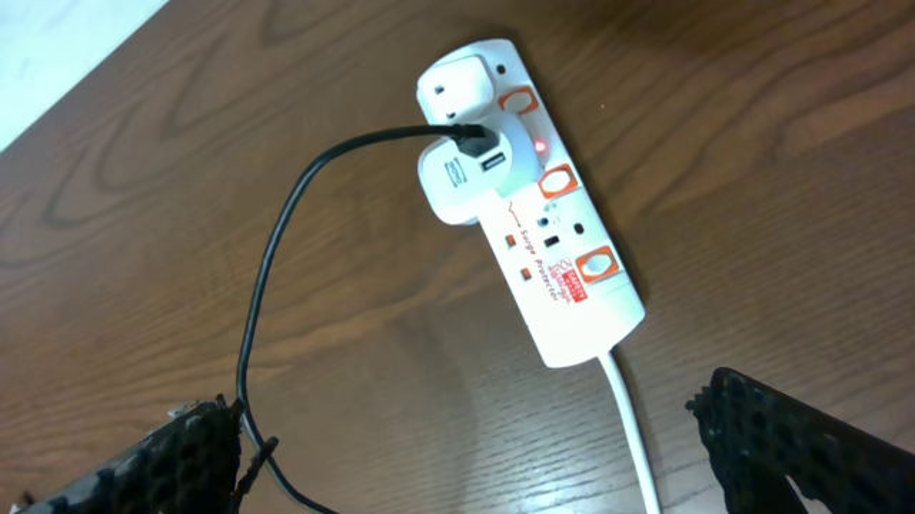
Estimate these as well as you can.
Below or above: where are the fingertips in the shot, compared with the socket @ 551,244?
below

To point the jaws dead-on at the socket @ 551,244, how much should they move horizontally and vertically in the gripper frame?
right 57 millimeters, down 38 millimeters

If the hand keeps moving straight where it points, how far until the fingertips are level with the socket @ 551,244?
182 millimeters

